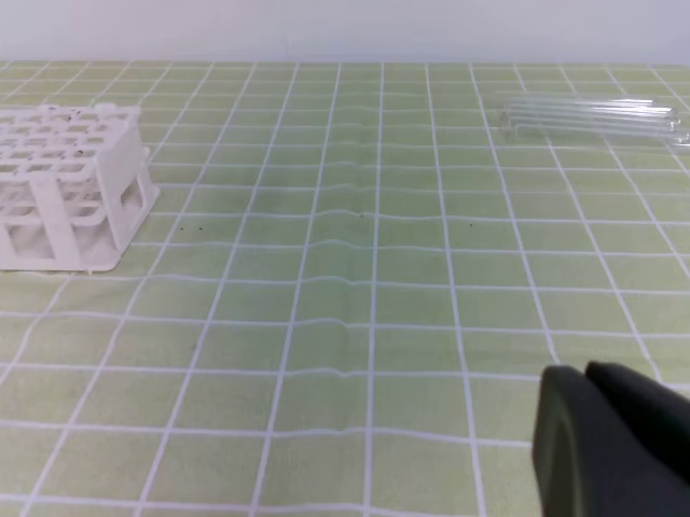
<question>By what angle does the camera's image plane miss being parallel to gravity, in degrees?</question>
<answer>34 deg.</answer>
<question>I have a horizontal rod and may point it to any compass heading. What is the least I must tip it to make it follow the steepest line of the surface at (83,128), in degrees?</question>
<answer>3 deg.</answer>
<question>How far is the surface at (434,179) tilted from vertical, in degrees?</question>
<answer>90 deg.</answer>
